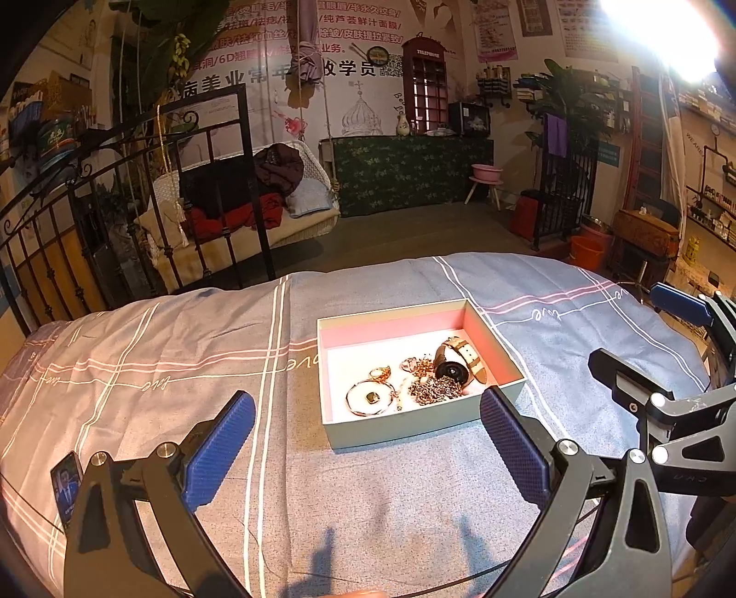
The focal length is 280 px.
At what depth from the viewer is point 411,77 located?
225.1cm

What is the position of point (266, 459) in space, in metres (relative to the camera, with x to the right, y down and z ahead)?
(-0.103, 0.151, 0.244)

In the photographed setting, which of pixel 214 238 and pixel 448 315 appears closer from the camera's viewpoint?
pixel 448 315

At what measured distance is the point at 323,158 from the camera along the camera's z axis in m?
2.36

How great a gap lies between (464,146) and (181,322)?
3.07 metres

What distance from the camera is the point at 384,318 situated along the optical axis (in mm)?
353

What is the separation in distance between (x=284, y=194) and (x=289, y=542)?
165.9 cm

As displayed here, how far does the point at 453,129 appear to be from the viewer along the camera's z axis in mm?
2603

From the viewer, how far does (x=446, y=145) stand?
2.46 meters

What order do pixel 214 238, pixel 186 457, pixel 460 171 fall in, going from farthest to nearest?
pixel 460 171 → pixel 214 238 → pixel 186 457

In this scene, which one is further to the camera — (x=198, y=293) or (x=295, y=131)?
(x=295, y=131)

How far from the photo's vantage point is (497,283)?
467 mm

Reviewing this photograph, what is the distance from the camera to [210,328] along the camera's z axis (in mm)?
433

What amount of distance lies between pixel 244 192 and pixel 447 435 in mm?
1589

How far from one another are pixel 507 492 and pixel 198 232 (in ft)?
5.07

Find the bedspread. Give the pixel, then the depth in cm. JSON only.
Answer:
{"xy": [368, 528], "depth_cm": 17.8}

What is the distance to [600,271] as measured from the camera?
1623mm

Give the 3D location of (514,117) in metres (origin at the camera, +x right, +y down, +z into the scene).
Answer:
(1.600, -2.091, 2.224)
